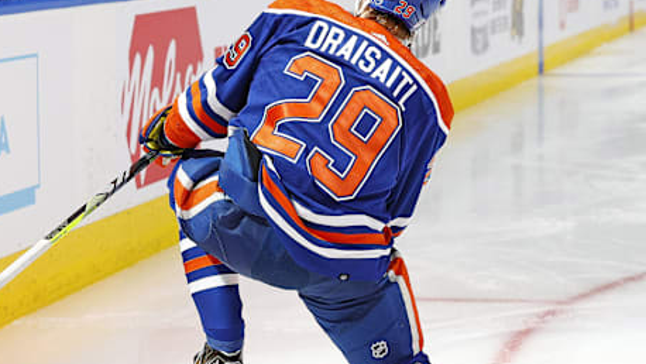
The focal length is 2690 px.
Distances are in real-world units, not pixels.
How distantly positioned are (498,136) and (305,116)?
927cm

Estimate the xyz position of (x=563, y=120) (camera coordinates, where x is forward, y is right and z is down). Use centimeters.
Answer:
(1530, 137, -35)

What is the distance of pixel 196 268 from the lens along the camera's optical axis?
5.58 m

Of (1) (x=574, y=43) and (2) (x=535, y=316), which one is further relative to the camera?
(1) (x=574, y=43)

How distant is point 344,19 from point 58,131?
307cm

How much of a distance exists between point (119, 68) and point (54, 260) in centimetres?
107

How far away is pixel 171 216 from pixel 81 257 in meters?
1.34

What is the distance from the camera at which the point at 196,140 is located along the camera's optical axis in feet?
18.1

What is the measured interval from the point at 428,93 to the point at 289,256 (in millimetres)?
428

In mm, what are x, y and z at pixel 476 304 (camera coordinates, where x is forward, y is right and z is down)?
(7774, 442, 352)

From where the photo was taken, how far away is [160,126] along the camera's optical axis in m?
5.59

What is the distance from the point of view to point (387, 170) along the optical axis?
16.5 feet

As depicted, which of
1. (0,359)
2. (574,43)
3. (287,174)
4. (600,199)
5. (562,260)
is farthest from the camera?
(574,43)

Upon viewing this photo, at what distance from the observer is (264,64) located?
5187mm

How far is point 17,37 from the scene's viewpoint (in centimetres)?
759

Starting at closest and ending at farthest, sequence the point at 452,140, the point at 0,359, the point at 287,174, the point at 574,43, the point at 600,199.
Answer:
the point at 287,174 < the point at 0,359 < the point at 600,199 < the point at 452,140 < the point at 574,43

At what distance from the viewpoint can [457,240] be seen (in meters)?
9.43

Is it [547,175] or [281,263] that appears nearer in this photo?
[281,263]

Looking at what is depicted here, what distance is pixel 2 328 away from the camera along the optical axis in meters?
7.32

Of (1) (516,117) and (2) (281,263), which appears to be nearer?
(2) (281,263)

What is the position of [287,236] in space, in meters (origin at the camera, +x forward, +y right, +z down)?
(5.09, -0.07, 0.10)

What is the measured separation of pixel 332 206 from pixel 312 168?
90 mm

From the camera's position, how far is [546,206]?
34.6 feet
